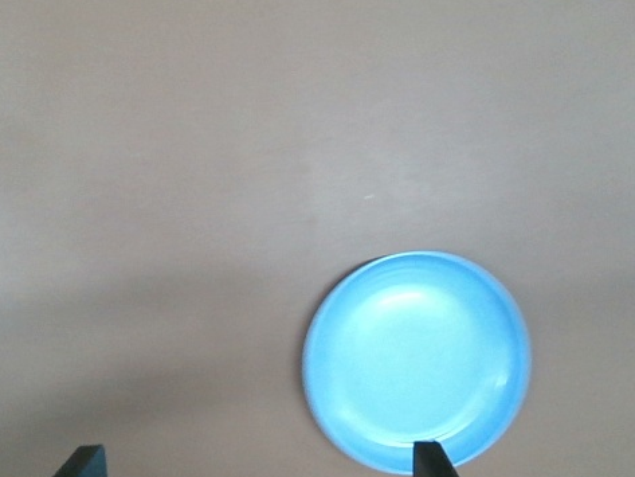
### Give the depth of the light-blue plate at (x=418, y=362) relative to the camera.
18.5 inches.

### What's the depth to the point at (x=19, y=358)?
17.4 inches.

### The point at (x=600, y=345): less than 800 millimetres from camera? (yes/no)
Yes.

